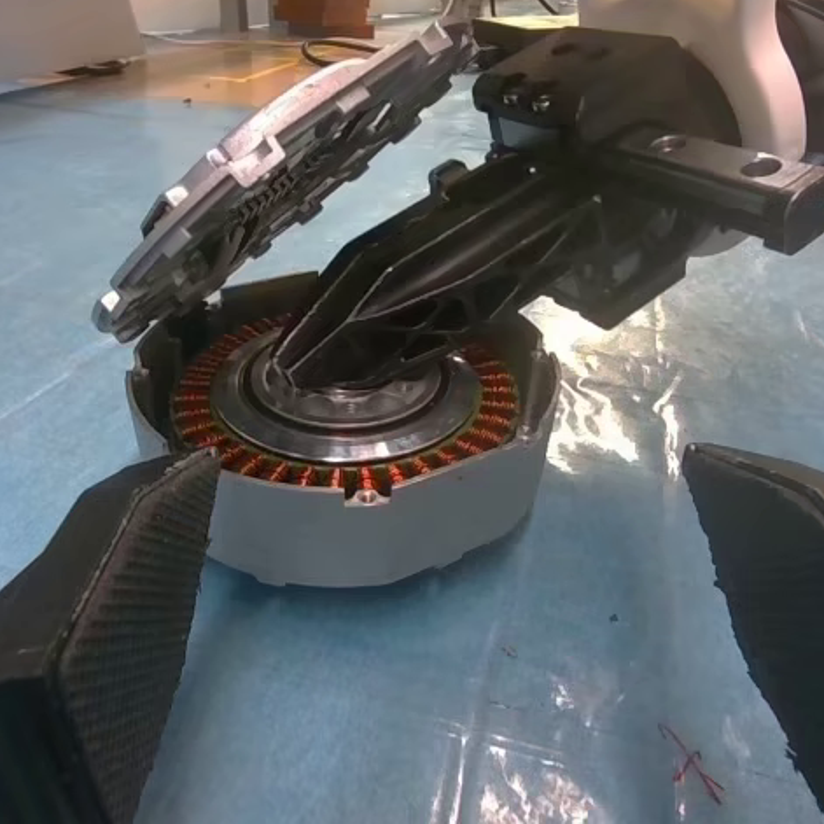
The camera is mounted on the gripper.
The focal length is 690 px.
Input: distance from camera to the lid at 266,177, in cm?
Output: 11.5 cm
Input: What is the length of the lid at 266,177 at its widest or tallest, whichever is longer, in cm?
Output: 8.8 cm
